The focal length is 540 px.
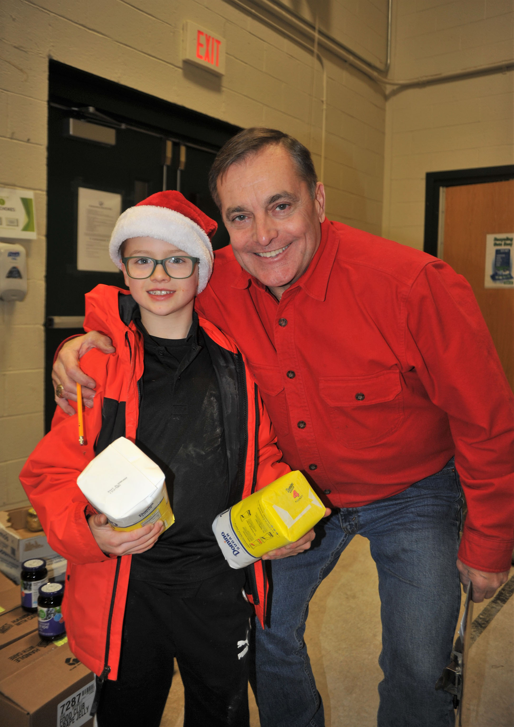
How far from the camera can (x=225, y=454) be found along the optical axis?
4.17 ft

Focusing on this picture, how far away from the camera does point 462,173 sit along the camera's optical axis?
14.2 feet

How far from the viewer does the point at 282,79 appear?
342 centimetres

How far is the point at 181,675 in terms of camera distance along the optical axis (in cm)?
125

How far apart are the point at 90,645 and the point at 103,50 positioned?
2326mm

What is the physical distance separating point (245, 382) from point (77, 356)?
0.40 meters

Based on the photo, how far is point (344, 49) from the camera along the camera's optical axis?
12.9 feet

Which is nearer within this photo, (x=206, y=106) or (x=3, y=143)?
(x=3, y=143)

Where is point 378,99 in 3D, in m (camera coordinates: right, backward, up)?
(1.01, -4.47, 2.19)

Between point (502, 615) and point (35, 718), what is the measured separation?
1.91m

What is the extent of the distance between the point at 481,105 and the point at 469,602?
4.07 m

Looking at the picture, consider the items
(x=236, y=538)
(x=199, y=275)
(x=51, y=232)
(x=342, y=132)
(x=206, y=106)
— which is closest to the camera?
(x=236, y=538)

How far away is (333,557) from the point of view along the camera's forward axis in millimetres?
1523

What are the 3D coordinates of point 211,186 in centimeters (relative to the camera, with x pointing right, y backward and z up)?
(-13, -153, 50)

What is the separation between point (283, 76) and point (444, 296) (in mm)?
2716

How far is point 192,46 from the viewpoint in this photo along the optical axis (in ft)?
8.92

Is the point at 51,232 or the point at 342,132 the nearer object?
the point at 51,232

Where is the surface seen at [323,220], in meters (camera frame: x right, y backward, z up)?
(0.19, -1.57, 0.42)

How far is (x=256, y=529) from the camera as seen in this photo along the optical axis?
110 cm

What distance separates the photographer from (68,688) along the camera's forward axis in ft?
4.86

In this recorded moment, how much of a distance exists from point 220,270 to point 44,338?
3.44 feet

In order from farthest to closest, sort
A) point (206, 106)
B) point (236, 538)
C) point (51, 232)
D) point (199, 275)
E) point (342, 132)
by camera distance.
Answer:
point (342, 132) → point (206, 106) → point (51, 232) → point (199, 275) → point (236, 538)

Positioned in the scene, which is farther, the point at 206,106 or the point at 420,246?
the point at 420,246
